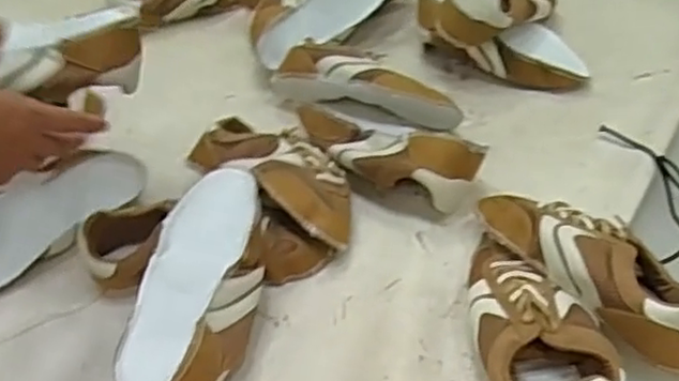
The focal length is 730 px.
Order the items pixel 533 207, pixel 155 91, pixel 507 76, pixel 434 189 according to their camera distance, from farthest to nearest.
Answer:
pixel 155 91 → pixel 507 76 → pixel 434 189 → pixel 533 207

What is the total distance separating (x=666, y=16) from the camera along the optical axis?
98.5 cm

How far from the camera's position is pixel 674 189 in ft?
2.445

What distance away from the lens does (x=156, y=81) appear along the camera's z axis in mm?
1027

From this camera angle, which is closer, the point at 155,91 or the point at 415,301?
the point at 415,301

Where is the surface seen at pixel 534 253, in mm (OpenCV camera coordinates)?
(174, 56, 638)

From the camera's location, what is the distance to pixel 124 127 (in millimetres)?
951

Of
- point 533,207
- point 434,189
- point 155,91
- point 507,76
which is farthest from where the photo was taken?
point 155,91

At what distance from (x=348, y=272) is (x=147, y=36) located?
55.5cm

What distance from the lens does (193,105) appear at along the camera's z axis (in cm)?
97.9

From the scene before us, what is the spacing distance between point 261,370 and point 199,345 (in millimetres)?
80

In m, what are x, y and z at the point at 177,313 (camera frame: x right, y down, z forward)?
(-0.139, 0.106, 0.630)

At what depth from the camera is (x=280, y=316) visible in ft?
2.318

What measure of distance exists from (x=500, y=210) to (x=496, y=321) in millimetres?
127

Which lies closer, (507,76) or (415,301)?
(415,301)

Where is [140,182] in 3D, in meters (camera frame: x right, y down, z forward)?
(-0.219, -0.008, 0.823)

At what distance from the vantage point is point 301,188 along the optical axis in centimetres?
73.4

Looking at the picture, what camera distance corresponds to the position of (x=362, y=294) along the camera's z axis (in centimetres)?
70.8

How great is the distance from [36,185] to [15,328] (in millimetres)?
156

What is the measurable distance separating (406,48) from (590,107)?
0.274 metres

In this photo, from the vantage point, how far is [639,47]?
3.118 feet

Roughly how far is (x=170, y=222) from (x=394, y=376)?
0.827ft

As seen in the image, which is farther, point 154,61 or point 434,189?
point 154,61
